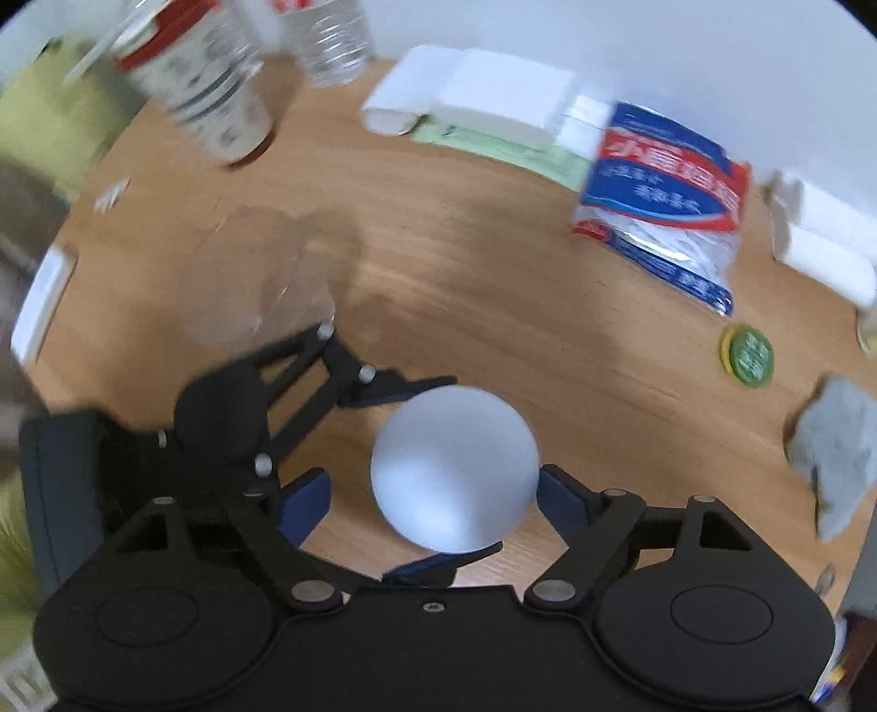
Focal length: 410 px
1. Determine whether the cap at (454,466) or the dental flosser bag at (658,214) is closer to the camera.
It looks like the cap is nearer.
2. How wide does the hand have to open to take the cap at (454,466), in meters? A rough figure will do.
0.06 meters
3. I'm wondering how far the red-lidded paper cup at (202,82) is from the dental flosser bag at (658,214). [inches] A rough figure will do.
Estimated: 14 inches.
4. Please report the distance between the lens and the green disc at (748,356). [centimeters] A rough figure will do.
The depth is 22 centimeters.
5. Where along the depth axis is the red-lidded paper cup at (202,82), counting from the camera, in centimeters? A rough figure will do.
Its depth is about 21 centimeters.
